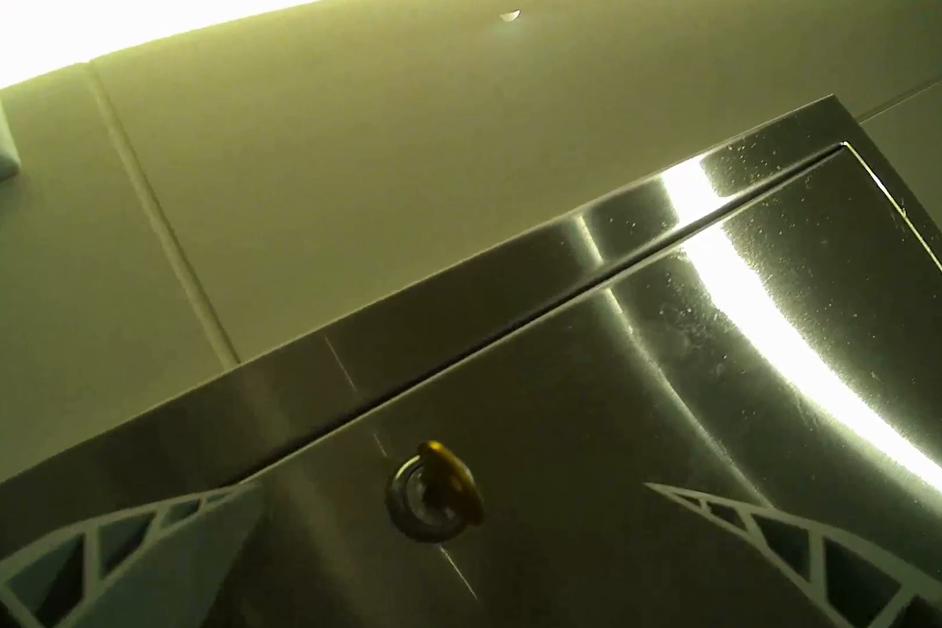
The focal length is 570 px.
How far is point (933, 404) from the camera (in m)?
0.200
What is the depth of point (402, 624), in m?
0.128
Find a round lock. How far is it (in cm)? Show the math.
Pixel: (423, 505)
Edge pixels: (402, 532), (468, 467)
Apparent size = sqrt((468 - 402)^2 + (532 - 467)^2) = 93 px
Real size ≈ 2.3 cm
Depth = focal length * real size / apparent size = 570 * 2.3 / 93 = 14.1 cm
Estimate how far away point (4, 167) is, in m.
0.146
